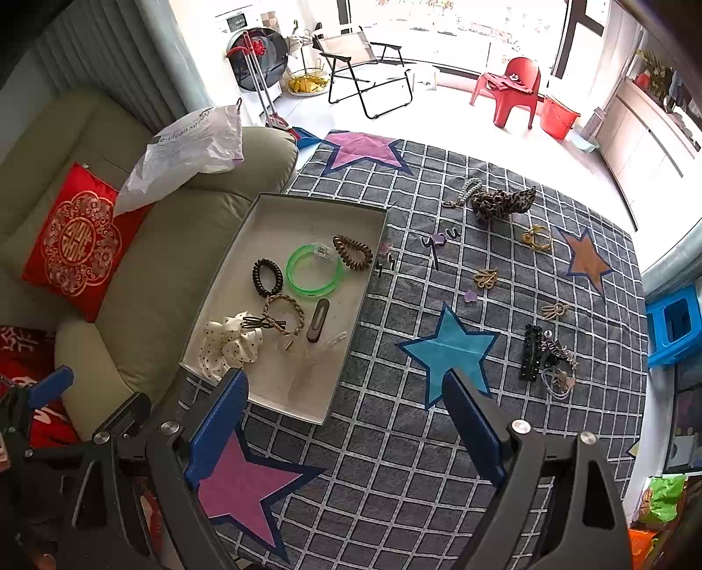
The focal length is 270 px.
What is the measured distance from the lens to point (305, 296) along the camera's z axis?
1.174 feet

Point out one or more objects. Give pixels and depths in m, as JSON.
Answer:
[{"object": "leopard scrunchie", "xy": [500, 202], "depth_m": 0.342}, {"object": "blue star", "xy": [448, 347], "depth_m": 0.318}]

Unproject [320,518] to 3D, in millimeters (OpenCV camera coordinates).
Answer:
(-28, 267, 248)

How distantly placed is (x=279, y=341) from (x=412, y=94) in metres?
1.925

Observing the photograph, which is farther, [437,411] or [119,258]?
[119,258]

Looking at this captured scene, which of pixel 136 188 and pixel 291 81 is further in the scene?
pixel 291 81

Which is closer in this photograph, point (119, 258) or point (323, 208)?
point (323, 208)

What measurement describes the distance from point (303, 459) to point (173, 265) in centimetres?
50.2

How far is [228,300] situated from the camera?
368mm

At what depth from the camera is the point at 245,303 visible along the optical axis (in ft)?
1.193

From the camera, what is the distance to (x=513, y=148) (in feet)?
4.120

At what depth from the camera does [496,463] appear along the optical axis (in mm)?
64

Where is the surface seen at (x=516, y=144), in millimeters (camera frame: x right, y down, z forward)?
(1125, -1015, 1277)

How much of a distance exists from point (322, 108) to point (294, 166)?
132.6cm

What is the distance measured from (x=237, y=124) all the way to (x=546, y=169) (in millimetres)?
1702

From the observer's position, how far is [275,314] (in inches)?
13.87

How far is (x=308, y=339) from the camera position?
0.329 meters

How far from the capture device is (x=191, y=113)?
1.970 feet
